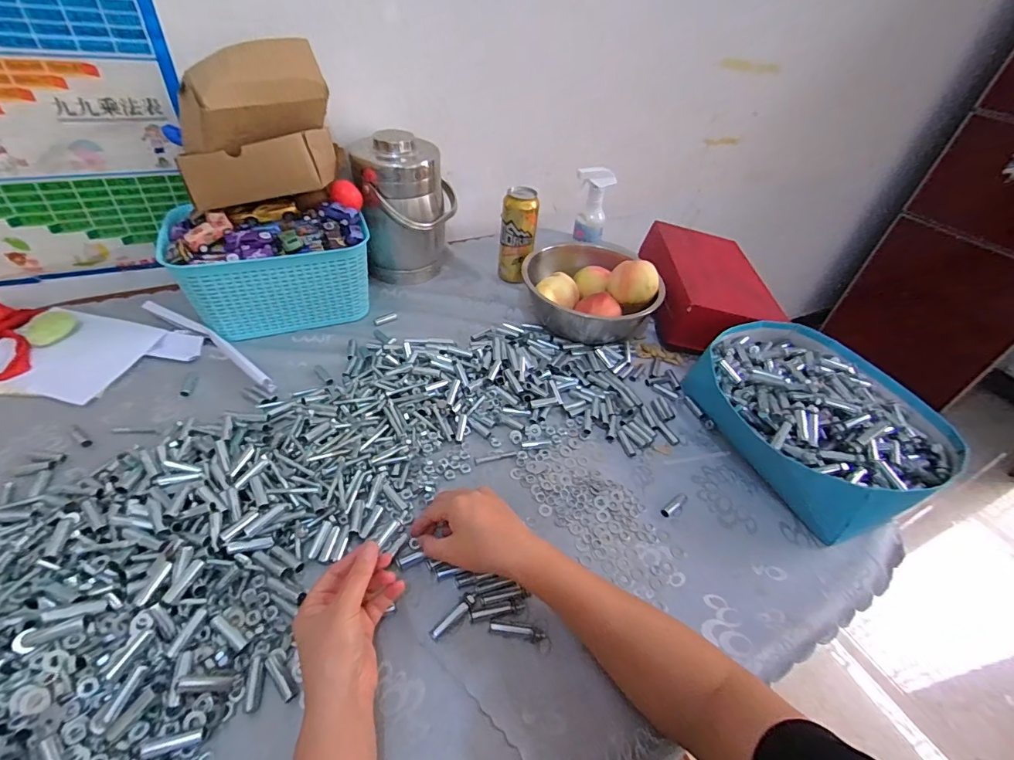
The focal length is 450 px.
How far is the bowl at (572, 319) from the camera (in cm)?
76.3
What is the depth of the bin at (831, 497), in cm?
60.9
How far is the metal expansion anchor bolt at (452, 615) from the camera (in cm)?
42.8
